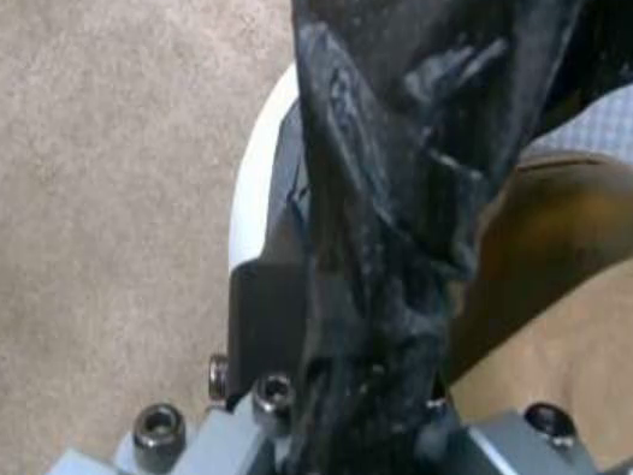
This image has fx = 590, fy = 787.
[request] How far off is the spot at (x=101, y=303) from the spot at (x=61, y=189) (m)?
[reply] approx 0.097 m
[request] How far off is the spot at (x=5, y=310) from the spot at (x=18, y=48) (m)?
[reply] approx 0.228 m
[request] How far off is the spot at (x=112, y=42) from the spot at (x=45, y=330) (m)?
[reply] approx 0.278 m
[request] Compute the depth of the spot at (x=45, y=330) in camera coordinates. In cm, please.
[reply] It's 48.6 cm away.
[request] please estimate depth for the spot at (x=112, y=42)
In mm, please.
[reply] Close to 649 mm.
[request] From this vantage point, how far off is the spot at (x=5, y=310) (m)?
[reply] The depth is 0.476 m.
